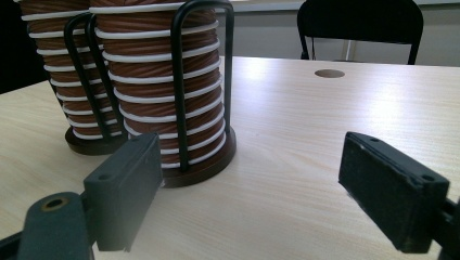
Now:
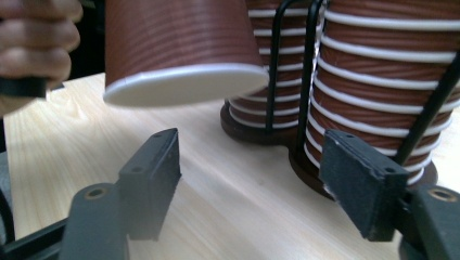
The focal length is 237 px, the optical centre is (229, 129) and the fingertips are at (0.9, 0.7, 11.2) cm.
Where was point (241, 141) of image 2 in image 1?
[85, 155]
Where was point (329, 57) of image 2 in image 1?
[116, 70]
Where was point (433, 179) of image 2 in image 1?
[236, 142]
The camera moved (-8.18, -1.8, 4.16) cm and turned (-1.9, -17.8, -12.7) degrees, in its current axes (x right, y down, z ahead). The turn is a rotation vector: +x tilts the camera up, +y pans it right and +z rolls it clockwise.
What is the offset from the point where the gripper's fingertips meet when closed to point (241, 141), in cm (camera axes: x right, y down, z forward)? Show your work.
In image 1: (85, 155)
Lens distortion: small
Corrected for the turn = (85, 155) rotated by (1.9, 17.8, 12.7) degrees = (171, 124)
Shift in x = 171 - 241 = -70 px
Pixels from centre = 171 - 229 = -58 px
Depth = (focal length * move right - pixels from centre * move ahead) / shift = (237 * (-8.18) - (-58) * 4.16) / (-70) = (-1938.66 - (-241.28)) / (-70) = -1697.38 / (-70) = 24.2 cm
Right of the camera = (x - centre x) * depth / focal length = (241 - 229) * 24.2 / 237 = 1.2 cm
Down from the camera = (y - centre y) * depth / focal length = (141 - 129) * 24.2 / 237 = 1.2 cm
Offset = (right, down, depth) - fingertips = (1.2, 1.2, 24.2) - (0.9, 0.7, 11.2) = (0.3, 0.5, 13.0) cm
Between the fingers? no
